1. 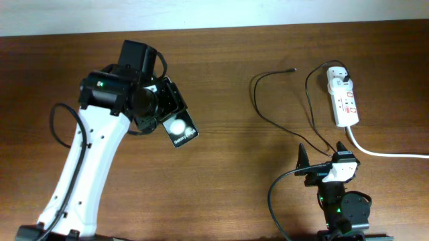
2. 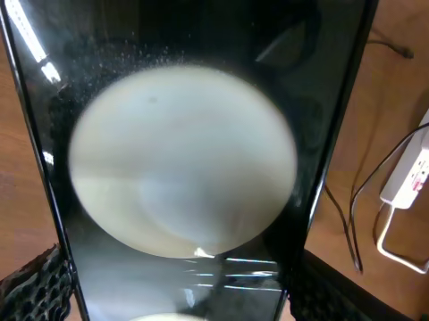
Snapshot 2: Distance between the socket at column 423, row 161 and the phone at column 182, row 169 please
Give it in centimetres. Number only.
57.8
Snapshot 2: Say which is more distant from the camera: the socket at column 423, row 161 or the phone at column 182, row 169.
socket
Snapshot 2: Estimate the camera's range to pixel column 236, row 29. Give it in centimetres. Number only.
6.2
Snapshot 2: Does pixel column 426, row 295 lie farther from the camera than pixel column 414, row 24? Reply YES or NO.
YES
